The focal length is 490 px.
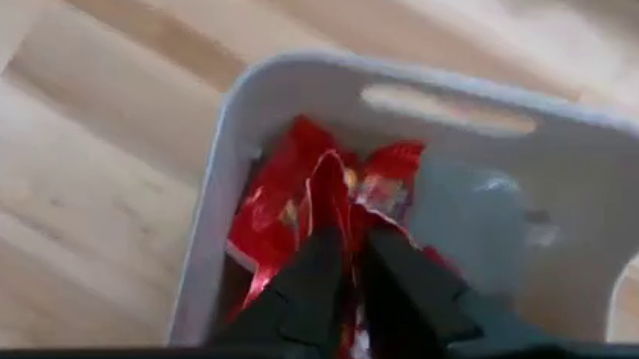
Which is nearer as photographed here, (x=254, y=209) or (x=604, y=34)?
(x=254, y=209)

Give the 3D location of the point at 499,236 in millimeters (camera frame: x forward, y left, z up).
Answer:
(217, -79, -25)

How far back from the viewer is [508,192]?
8.48 inches

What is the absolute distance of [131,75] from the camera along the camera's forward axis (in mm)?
212

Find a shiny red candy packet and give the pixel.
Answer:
(323,190)

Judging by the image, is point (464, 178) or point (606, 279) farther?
point (464, 178)

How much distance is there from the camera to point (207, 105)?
0.21 m

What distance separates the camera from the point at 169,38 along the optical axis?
0.21 meters

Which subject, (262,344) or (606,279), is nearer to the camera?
(262,344)

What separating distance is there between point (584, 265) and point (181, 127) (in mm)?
168

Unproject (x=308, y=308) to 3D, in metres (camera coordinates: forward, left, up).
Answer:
(0.068, 0.002, -0.018)

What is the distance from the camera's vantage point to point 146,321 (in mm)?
207

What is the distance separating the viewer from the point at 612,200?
163 millimetres

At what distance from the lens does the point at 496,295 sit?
21.6cm

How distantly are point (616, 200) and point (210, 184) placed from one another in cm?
12.9

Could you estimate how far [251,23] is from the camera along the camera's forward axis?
0.22 meters

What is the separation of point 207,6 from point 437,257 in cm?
15.0

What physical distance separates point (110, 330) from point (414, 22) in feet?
0.62
